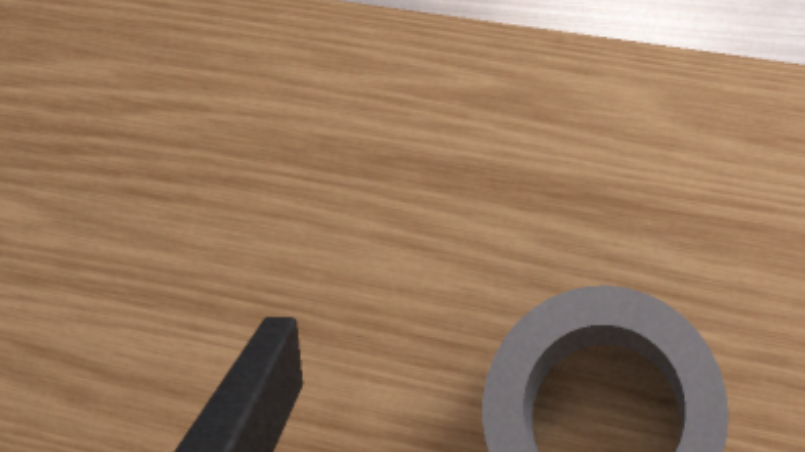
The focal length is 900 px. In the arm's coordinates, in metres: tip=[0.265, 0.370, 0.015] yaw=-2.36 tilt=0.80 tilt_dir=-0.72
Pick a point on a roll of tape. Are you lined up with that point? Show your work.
Roll of tape: pixel (593, 328)
Spot straight below the gripper: (582, 435)
Error right in the image ≈ 0.003 m
Error up in the image ≈ 0.020 m
Image right, in the arm's axes = (cos(yaw), sin(yaw)) = (cos(-2.36), sin(-2.36)) = (-0.710, -0.704)
Image up, in the arm's axes = (-sin(yaw), cos(yaw)) = (0.704, -0.710)
Move = error right × image right + error up × image up = 0.003 × (-0.710, -0.704) + 0.020 × (0.704, -0.710) = (0.012, -0.016) m
Goal = tip + move = (0.265, 0.370) + (0.012, -0.016) = (0.277, 0.354) m
Length of the move = √(0.012² + (-0.016)²) = 0.02000 m
Lined up (within 0.02 m)? 0.02000 ≥ 0.02, so no
